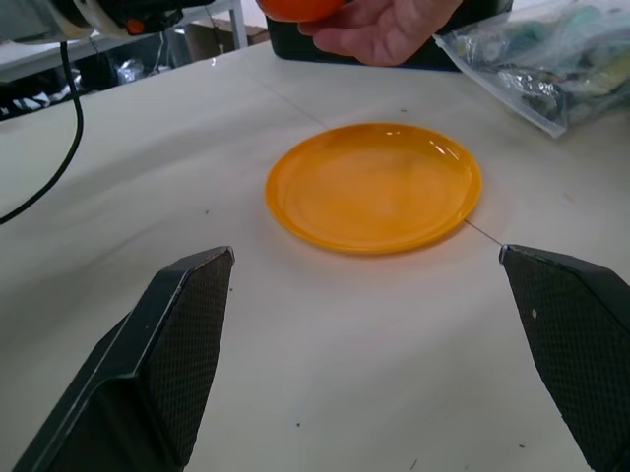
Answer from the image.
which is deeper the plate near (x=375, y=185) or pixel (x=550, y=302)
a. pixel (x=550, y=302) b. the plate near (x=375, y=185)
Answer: b. the plate near (x=375, y=185)
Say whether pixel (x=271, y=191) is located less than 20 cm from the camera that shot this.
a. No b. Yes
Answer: a. No
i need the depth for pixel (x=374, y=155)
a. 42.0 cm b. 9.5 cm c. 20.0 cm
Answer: a. 42.0 cm
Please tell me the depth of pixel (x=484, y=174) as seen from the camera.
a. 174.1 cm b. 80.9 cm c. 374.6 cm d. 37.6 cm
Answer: d. 37.6 cm
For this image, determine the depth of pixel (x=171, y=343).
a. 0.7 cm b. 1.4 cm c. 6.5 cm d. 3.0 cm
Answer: c. 6.5 cm
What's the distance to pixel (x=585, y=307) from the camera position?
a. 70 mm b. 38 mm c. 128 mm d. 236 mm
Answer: a. 70 mm
